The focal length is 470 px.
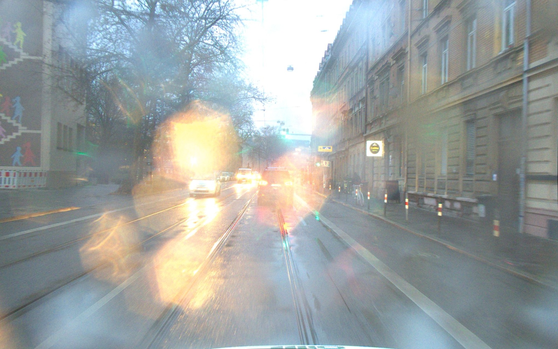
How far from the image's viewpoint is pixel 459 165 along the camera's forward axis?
58.0ft

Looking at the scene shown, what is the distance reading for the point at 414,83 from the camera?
927 inches

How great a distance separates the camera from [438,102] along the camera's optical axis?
66.0ft

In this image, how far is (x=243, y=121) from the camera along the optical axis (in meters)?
63.2

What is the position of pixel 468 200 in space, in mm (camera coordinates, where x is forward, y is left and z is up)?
(16676, -6586, -990)

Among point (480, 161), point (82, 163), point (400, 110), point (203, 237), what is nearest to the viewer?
point (203, 237)

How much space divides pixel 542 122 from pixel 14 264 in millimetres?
12303

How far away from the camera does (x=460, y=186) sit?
1756 centimetres

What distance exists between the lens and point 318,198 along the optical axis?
4523 cm

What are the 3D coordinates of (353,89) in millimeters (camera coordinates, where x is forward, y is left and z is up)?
(44410, -6603, 7439)

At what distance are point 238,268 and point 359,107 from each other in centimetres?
3218

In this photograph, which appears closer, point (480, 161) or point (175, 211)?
point (480, 161)

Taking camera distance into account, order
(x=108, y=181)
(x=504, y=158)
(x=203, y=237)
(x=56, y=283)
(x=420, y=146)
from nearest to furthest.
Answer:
1. (x=56, y=283)
2. (x=203, y=237)
3. (x=504, y=158)
4. (x=420, y=146)
5. (x=108, y=181)

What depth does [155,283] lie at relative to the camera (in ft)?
21.2

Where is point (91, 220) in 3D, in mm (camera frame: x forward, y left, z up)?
(14442, 5916, -1415)

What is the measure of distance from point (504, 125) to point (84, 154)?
33.8 m

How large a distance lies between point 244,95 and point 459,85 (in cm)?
2830

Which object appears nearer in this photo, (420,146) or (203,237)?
(203,237)

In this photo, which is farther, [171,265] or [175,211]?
[175,211]

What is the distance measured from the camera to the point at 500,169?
1504 cm

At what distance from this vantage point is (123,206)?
20.0 metres

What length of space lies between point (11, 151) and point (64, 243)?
21.8 meters

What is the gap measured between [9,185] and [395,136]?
2154 cm
